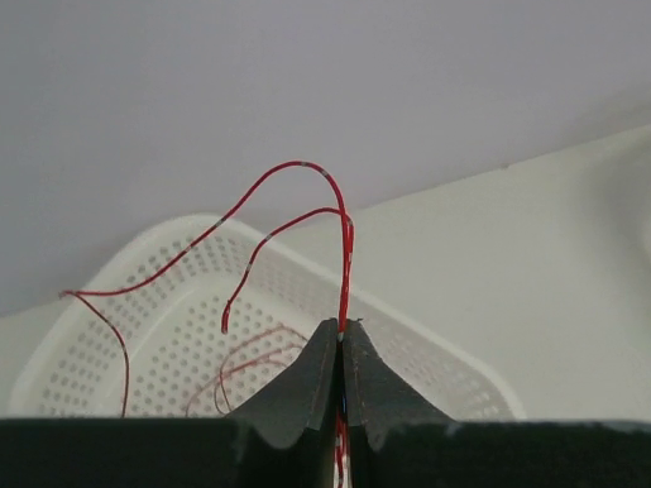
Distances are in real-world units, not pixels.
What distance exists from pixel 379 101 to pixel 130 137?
0.18 meters

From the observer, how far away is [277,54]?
318mm

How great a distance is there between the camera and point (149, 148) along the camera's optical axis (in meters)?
0.35

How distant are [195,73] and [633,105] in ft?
1.55

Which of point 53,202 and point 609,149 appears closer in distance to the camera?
point 53,202

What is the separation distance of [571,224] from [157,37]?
1.451ft

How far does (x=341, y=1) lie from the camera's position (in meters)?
0.30

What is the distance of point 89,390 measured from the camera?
0.41 m

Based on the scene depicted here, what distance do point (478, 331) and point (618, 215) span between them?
0.711 ft

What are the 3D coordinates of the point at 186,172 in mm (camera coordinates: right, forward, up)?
(-105, 384, 54)

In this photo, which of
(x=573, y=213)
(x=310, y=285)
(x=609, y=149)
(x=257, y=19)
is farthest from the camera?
(x=609, y=149)

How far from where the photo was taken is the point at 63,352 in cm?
37.7

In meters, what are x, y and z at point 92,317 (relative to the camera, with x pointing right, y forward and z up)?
(-0.183, 0.394, -0.059)

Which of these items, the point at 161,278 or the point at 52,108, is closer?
the point at 52,108

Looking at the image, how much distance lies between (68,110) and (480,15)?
0.27m

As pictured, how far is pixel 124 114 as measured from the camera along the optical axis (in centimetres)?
31.7

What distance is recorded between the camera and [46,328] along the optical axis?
46.2 cm

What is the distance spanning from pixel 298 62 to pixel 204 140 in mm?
88

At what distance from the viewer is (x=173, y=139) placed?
35.0cm

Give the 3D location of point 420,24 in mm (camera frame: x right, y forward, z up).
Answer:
(63, 335, 146)

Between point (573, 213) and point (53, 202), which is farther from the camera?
point (573, 213)

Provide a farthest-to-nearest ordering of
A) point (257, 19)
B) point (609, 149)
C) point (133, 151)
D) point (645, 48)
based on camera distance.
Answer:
point (609, 149) > point (645, 48) > point (133, 151) > point (257, 19)

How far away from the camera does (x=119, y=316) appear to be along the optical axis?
41.9cm
